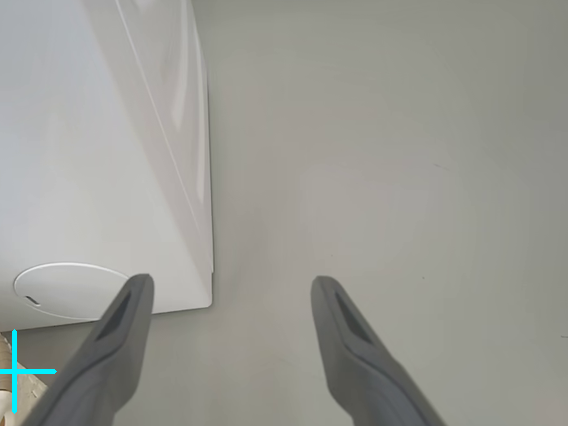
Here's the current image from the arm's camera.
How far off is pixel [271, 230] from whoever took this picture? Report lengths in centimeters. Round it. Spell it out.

forty-three centimetres

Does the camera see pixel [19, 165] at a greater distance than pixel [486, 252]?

no

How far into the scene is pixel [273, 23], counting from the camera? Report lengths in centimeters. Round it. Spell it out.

sixty-seven centimetres

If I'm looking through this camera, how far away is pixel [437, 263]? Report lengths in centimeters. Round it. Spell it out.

forty centimetres

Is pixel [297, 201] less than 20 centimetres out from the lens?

no

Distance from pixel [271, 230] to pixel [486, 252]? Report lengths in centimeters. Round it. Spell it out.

twenty centimetres

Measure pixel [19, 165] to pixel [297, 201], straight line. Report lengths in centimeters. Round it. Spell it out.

thirty centimetres

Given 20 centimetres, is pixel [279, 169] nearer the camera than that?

no

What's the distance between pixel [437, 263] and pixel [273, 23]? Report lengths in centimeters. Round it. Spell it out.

forty-eight centimetres

